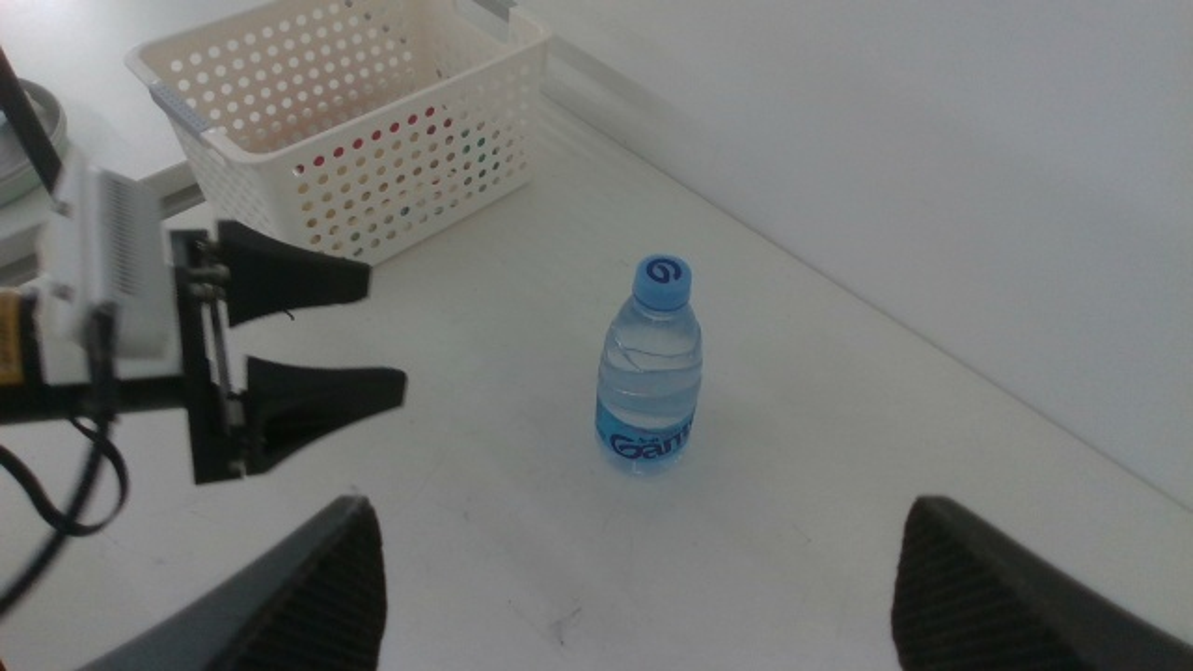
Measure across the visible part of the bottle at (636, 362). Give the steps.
Actual size: about 6.0 cm
Endpoints: (600, 359), (700, 369)
Size in pixels = sqrt((700 - 600)^2 + (369 - 359)^2) = 100 px
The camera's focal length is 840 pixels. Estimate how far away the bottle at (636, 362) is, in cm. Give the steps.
Depth = focal length * actual size / size in pixels = 840 * 6.0 / 100 = 50.4 cm
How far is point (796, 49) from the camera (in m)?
0.607
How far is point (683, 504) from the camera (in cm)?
54.8
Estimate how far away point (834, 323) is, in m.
0.666
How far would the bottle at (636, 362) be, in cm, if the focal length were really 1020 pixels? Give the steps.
Depth = focal length * actual size / size in pixels = 1020 * 6.0 / 100 = 61.2 cm
